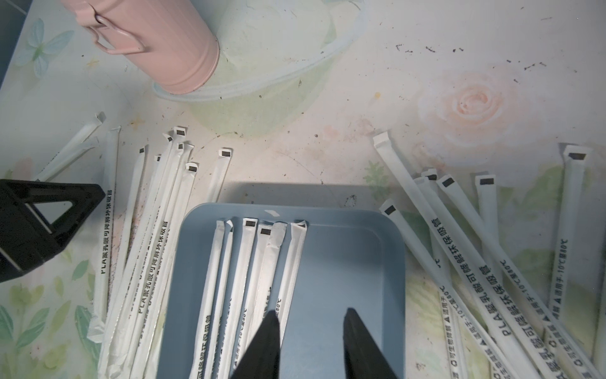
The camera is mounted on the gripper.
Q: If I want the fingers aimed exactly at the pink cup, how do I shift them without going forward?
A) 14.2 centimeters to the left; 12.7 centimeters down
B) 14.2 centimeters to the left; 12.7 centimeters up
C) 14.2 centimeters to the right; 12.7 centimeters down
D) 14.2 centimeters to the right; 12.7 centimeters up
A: B)
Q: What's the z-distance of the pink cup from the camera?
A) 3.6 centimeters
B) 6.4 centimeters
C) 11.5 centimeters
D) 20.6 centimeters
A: D)
